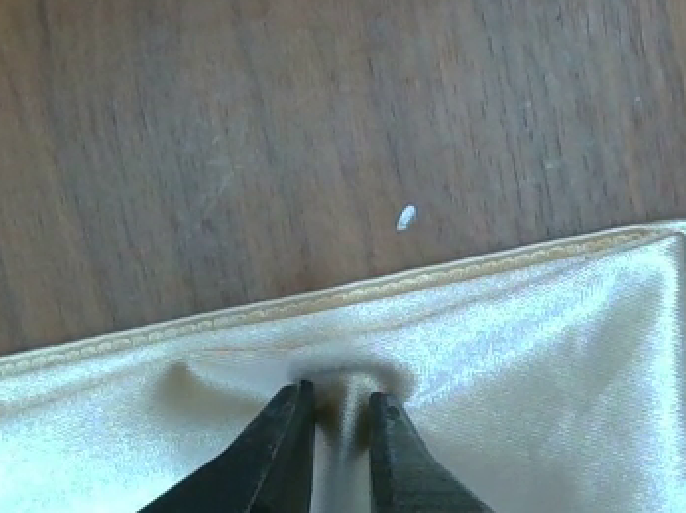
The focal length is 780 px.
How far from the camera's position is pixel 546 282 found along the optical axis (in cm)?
15.0

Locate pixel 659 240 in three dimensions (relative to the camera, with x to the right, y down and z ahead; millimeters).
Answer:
(63, -3, 150)

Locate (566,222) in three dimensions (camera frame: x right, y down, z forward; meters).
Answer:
(0.044, -0.007, 0.152)

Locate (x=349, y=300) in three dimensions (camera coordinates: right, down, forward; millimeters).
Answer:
(2, 9, 153)

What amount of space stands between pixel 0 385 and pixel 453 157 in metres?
0.10

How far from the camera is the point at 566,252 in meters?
0.15

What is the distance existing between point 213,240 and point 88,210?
0.03 meters

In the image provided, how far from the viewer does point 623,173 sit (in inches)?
5.95

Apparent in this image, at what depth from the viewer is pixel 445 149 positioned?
0.500 ft

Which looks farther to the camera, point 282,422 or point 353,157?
point 353,157

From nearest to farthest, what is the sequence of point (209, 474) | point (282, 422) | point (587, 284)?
point (209, 474) → point (282, 422) → point (587, 284)

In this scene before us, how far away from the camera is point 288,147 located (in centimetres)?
15.3

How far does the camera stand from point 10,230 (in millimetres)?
156

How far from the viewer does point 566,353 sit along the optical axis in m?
0.15

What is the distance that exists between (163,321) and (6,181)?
41 millimetres

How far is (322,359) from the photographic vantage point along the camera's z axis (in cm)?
15.2

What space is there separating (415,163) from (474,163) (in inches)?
0.46

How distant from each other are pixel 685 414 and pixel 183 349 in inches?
3.94

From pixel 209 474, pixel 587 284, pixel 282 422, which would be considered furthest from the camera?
pixel 587 284

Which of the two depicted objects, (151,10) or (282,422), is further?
(151,10)

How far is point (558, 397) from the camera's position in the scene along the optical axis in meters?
0.15

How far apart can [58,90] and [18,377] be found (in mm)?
57
